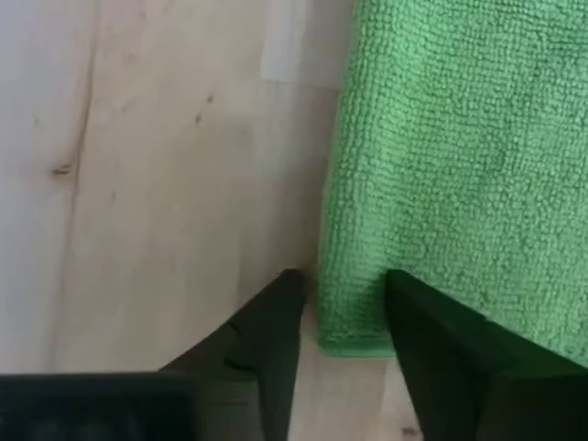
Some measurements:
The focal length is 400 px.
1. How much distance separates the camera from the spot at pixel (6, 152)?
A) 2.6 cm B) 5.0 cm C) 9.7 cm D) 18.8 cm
C)
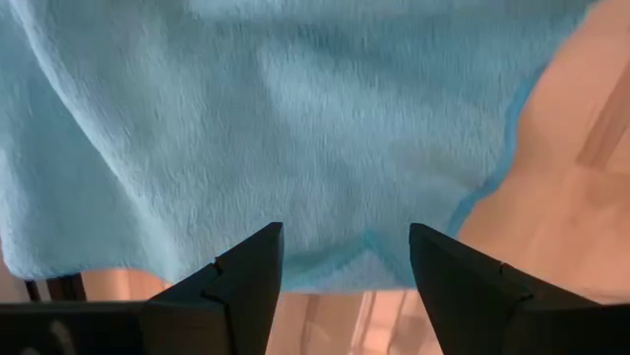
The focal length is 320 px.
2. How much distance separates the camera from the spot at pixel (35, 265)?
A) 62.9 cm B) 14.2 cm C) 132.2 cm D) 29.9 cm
B)
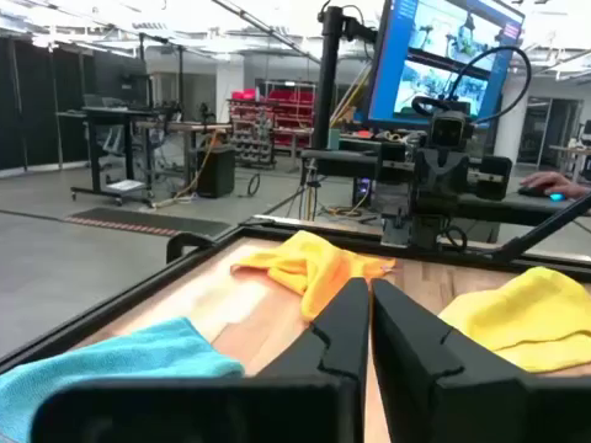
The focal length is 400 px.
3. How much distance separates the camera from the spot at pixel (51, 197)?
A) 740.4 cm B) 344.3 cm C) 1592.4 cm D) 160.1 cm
B)
